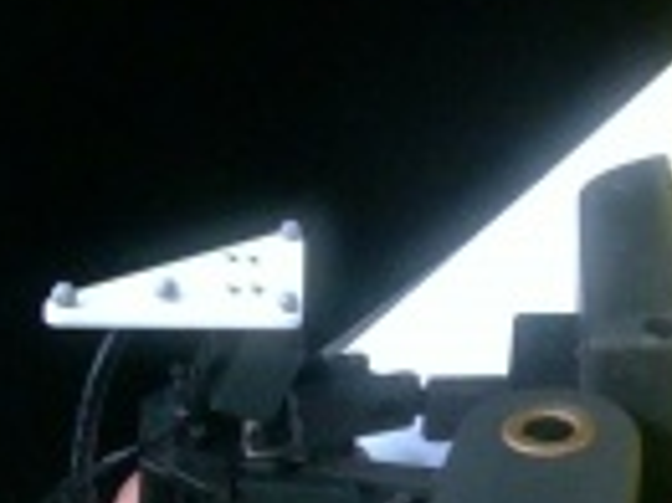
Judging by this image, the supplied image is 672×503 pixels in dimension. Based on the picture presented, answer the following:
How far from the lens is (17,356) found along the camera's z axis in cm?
109.9

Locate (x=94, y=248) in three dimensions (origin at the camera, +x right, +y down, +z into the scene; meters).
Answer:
(-0.214, -0.004, 1.095)

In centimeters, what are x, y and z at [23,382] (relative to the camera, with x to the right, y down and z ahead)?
(-27.8, 11.9, 110.8)

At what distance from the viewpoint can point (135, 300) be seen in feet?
1.102

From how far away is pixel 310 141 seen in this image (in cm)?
114.6

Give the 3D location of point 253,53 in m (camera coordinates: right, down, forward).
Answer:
(-0.072, -0.189, 1.094)

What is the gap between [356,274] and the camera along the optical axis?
1217 millimetres

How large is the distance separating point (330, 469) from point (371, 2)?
828mm

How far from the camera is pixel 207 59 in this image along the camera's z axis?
3.541ft

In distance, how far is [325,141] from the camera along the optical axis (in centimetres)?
115.3

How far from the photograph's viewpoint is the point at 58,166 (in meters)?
1.057

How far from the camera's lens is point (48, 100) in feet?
3.403

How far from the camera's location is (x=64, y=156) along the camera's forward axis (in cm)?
105.7
